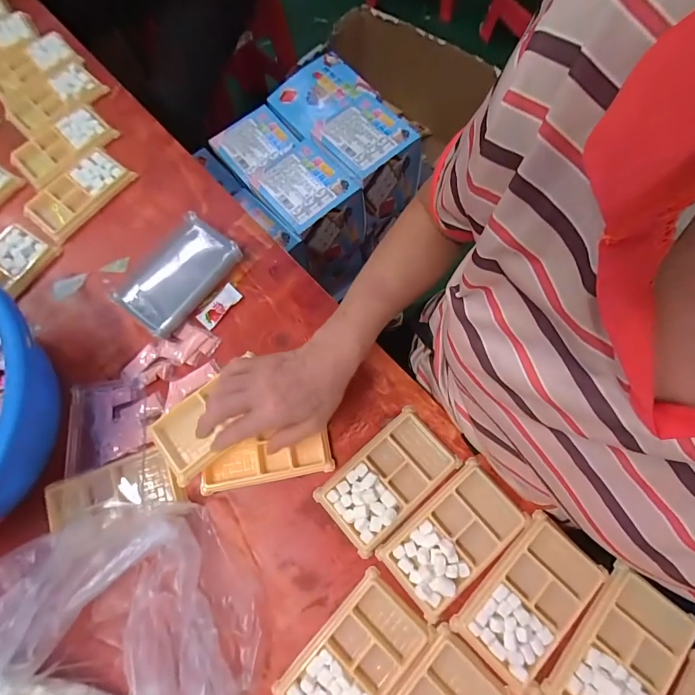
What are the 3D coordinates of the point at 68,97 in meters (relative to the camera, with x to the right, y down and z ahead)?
(-0.413, -0.369, 0.572)

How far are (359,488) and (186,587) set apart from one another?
0.182m

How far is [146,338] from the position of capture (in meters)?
0.467

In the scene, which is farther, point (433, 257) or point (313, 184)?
point (313, 184)

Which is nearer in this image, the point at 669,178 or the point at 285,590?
the point at 669,178

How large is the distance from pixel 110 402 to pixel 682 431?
49.8 cm

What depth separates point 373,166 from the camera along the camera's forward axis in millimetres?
641

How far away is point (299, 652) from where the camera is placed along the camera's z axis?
36.4cm

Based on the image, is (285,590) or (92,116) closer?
(285,590)

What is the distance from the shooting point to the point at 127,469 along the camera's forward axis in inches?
16.45

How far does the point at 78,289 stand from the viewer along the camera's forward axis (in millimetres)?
494

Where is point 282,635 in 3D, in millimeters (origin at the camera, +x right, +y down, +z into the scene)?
(-62, 273, 369)

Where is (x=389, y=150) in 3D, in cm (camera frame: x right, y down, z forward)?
(7.0, -32.7, 64.3)

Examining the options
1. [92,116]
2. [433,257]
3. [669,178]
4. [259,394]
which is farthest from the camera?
[92,116]

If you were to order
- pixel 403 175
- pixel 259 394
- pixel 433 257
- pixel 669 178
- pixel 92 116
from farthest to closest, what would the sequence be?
1. pixel 403 175
2. pixel 92 116
3. pixel 433 257
4. pixel 259 394
5. pixel 669 178

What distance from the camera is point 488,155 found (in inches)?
8.50

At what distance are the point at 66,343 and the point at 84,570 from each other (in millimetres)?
264

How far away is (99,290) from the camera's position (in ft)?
1.613

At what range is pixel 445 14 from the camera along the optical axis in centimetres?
149.4

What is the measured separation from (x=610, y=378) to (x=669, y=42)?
0.486ft

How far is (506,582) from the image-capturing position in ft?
1.215

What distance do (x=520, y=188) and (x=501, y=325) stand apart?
89 millimetres

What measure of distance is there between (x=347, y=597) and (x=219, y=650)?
12.2cm
